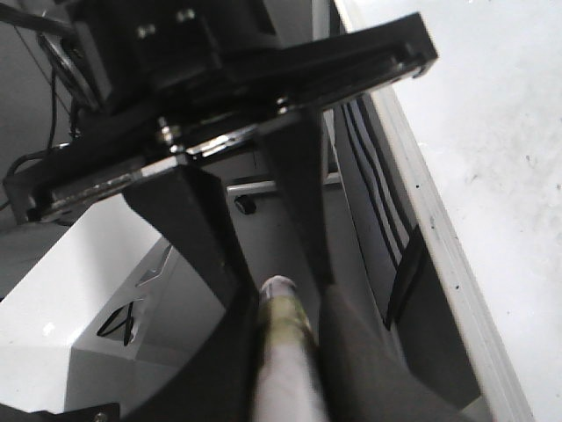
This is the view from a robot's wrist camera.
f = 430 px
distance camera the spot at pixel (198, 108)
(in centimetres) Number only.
14.0
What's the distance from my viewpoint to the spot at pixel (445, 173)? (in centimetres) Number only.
29.2
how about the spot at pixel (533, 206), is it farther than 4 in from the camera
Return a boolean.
True
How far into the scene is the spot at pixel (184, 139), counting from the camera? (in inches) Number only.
5.6
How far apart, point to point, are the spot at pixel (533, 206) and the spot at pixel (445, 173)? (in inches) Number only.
2.5
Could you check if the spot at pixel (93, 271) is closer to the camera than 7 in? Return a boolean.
False
